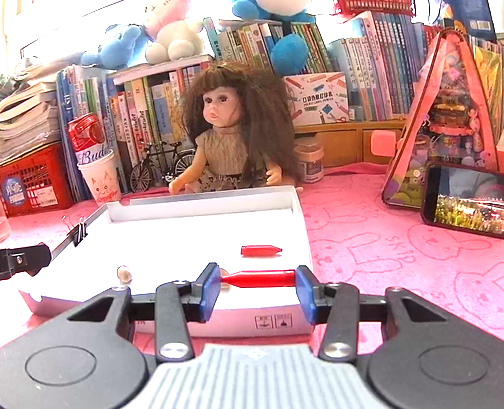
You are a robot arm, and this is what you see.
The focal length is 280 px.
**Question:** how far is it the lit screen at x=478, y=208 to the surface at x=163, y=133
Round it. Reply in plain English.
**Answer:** ~57 centimeters

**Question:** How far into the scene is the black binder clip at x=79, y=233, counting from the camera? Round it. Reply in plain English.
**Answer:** That's 34 centimeters.

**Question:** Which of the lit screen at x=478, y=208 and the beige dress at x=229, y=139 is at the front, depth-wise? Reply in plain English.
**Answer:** Should be the lit screen.

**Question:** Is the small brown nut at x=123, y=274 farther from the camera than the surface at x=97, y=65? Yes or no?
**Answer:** No.

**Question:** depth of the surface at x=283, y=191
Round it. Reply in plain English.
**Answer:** That's 39 centimeters.

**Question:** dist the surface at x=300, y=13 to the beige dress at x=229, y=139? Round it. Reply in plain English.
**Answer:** Somewhere around 36 centimeters.

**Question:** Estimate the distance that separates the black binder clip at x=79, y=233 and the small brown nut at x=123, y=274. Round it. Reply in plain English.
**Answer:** About 13 centimeters.

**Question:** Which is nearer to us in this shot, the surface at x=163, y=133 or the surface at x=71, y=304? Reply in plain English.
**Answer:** The surface at x=71, y=304 is nearer.

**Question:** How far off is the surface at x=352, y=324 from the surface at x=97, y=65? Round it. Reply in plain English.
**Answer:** About 67 centimeters.

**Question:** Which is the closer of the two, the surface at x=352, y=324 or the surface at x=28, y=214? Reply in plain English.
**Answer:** Looks like the surface at x=352, y=324.

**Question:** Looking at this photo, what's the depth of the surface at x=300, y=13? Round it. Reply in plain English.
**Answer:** 51 centimeters or so.

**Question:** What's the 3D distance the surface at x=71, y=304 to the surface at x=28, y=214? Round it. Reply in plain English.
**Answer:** Roughly 52 centimeters in a straight line.

